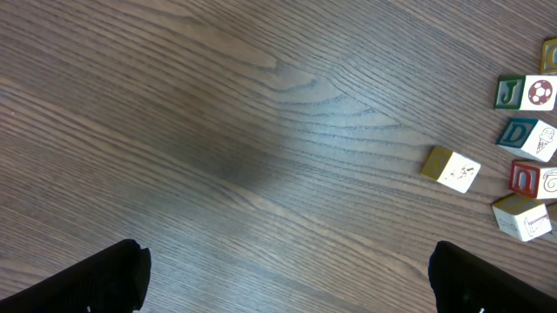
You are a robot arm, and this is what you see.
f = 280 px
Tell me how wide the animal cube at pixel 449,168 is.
2.8 centimetres wide.
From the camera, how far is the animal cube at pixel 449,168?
I'd say 25.0 centimetres.
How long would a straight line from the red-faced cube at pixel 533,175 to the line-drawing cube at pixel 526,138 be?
I'd say 4.0 centimetres.
